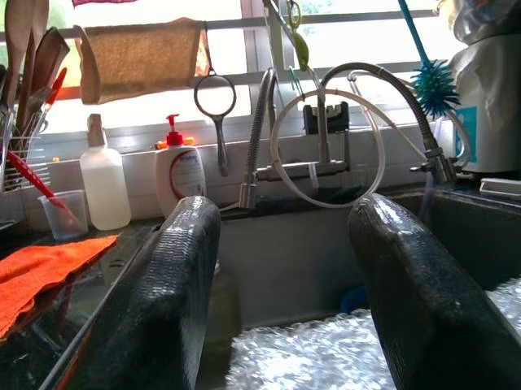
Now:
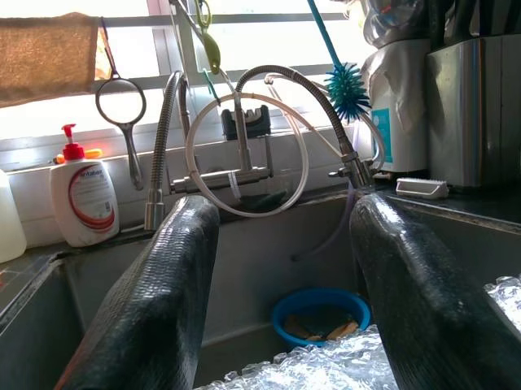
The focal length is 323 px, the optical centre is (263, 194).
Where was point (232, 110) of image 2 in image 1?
[314, 105]
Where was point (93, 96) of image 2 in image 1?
[192, 90]
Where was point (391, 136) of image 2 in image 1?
[478, 135]
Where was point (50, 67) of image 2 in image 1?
[159, 65]
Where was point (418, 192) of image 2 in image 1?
[505, 192]
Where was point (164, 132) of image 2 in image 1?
[259, 122]
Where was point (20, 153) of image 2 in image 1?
[129, 139]
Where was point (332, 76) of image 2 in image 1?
[420, 73]
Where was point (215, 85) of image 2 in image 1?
[301, 81]
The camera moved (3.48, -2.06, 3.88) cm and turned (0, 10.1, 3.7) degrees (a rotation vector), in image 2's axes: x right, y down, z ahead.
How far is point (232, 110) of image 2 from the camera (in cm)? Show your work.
In image 1: (314, 105)
Lens distortion: small
Corrected for the turn = (314, 105) rotated by (0, -10.1, -3.7) degrees = (251, 105)
Disparity in x = 251 - 232 = 19 px
Pixels from centre = 251 - 263 = -12 px
Depth = (focal length × move right - pixels from centre × move ahead) / disparity = (323 × 3.48 - (-12) × 3.88) / 19 = (1124.04 - (-46.56)) / 19 = 1170.6 / 19 = 61.6 cm
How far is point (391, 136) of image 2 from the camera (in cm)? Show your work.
In image 1: (478, 135)
Lens distortion: small
Corrected for the turn = (478, 135) rotated by (0, -10.1, -3.7) degrees = (400, 130)
Disparity in x = 400 - 391 = 9 px, too small to triangulate
Depth by eye ≈ 59.7 cm
